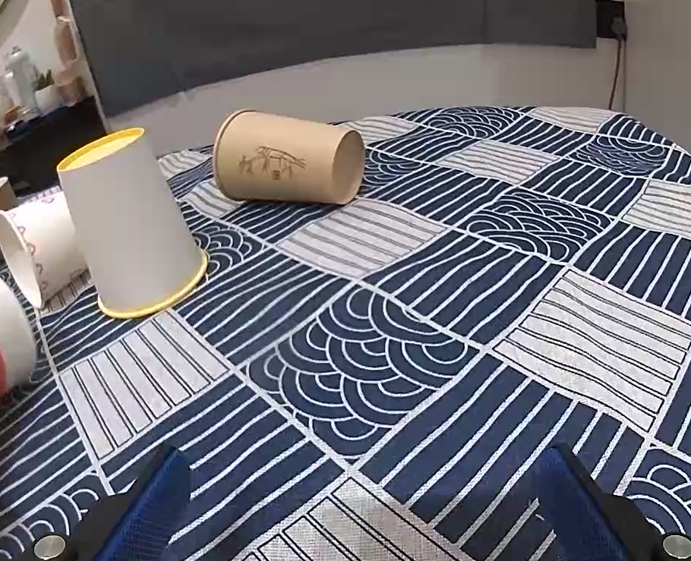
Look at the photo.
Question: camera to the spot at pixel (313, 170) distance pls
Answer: 28.9 cm

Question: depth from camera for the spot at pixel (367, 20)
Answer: 86.1 cm

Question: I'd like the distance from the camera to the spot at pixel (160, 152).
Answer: 108.7 cm

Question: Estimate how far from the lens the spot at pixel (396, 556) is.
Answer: 12.0 cm

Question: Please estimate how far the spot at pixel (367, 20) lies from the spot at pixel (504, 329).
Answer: 87.4 cm

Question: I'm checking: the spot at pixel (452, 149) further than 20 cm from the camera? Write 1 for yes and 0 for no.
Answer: 1

